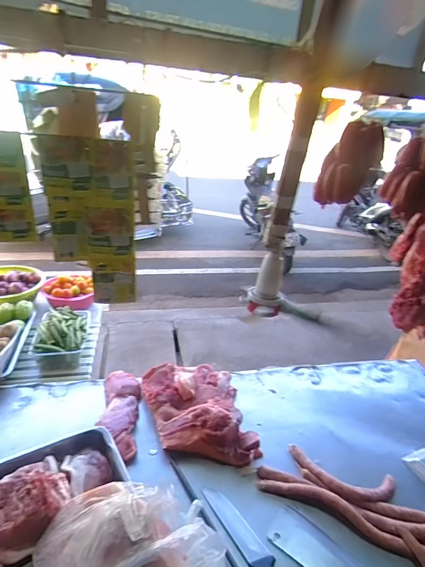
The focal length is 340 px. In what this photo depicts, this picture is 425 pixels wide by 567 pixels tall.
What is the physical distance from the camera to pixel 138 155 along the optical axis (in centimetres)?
62.0

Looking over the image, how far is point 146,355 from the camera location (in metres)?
2.343

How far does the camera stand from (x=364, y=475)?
2.986ft

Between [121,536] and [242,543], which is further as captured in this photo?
[242,543]

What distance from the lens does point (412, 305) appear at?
835 millimetres

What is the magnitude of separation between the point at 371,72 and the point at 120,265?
62.3 centimetres

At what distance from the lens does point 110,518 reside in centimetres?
46.6

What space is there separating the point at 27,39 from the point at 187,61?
0.800 feet

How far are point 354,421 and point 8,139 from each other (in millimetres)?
1088

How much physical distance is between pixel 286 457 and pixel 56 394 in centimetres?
67.8

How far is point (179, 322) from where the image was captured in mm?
2706

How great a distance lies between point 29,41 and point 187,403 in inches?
33.10

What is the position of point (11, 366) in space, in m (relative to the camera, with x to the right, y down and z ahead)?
(-0.625, 0.257, 1.056)

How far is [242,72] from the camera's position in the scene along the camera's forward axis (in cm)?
59.4

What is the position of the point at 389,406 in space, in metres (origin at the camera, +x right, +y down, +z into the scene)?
(0.554, 0.384, 1.064)

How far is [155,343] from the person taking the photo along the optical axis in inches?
95.78

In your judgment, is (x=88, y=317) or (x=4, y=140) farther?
(x=88, y=317)

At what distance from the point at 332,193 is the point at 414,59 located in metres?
1.162

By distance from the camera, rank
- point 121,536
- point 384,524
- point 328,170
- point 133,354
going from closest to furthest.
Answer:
point 121,536, point 328,170, point 384,524, point 133,354

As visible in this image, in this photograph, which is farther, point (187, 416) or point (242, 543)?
point (187, 416)

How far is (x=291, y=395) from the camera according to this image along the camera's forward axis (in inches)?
42.94

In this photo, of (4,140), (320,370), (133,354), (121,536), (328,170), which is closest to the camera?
(121,536)

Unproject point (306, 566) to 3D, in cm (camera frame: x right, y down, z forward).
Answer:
(19.0, 56.7, 68.2)
